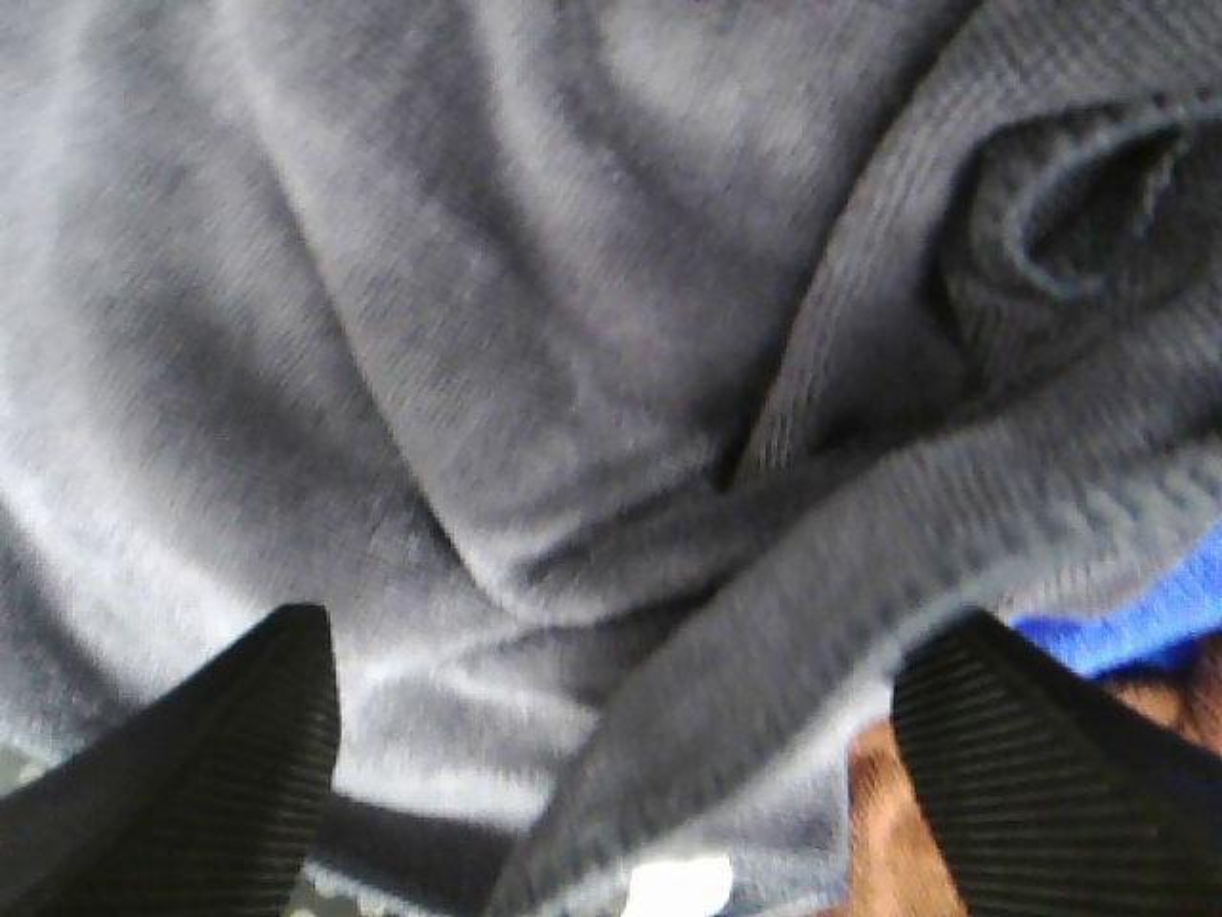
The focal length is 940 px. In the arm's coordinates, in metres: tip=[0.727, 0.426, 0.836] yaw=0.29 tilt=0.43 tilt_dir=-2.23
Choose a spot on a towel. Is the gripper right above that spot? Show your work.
Towel: at (480, 287)
Going straight down, the gripper lands at: (658, 552)
Gap right in the image ≈ -0.026 m
Gap up in the image ≈ 0.038 m
Image right, in the arm's axes = (cos(yaw), sin(yaw)) = (cos(0.29), sin(0.29)) = (0.958, 0.286)
Image up, in the arm's axes = (-sin(yaw), cos(yaw)) = (-0.286, 0.958)
Move = gap right × image right + gap up × image up = -0.026 × (0.958, 0.286) + 0.038 × (-0.286, 0.958) = (-0.036, 0.029) m
New position = tip + move = (0.727, 0.426) + (-0.036, 0.029) = (0.691, 0.455) m
Length of the move = √((-0.036)² + 0.029²) = 0.046 m
Lined up (within 0.02 m)? 0.046 ≥ 0.02, so no
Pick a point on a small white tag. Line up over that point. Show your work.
Small white tag: at (678, 885)
Going straight down, the gripper lands at: (658, 552)
Gap right in the image ≈ 0.012 m
Gap up in the image ≈ -0.057 m
Image right, in the arm's axes = (cos(yaw), sin(yaw)) = (cos(0.29), sin(0.29)) = (0.958, 0.286)
Image up, in the arm's axes = (-sin(yaw), cos(yaw)) = (-0.286, 0.958)
Move = gap right × image right + gap up × image up = 0.012 × (0.958, 0.286) + (-0.057) × (-0.286, 0.958) = (0.028, -0.051) m
New position = tip + move = (0.727, 0.426) + (0.028, -0.051) = (0.755, 0.375) m
Length of the move = √(0.028² + (-0.051)²) = 0.058 m
Lined up before the move (within 0.02 m)? 0.058 ≥ 0.02, so no
